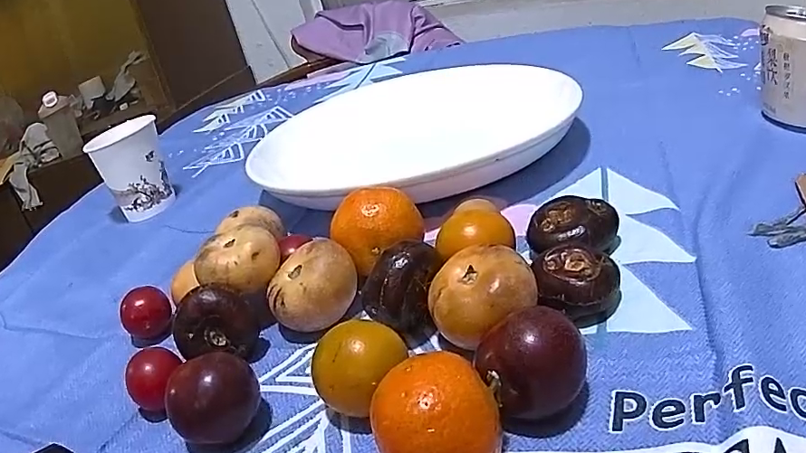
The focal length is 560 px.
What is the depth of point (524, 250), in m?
0.280
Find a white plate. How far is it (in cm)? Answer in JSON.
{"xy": [441, 132], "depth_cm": 43.3}
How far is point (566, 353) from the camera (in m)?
0.175
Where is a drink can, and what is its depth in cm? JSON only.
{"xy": [799, 38], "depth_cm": 26.8}
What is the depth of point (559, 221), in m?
0.256
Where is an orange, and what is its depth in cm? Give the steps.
Location: (431, 413)
Endpoints: (374, 440), (497, 409)
Span in pixels = √((497 - 374)² + (440 - 409)²) = 127 px
Actual span ≈ 3.8 cm
Distance = focal length × actual span / span in pixels = 560 × 3.8 / 127 = 16.8 cm
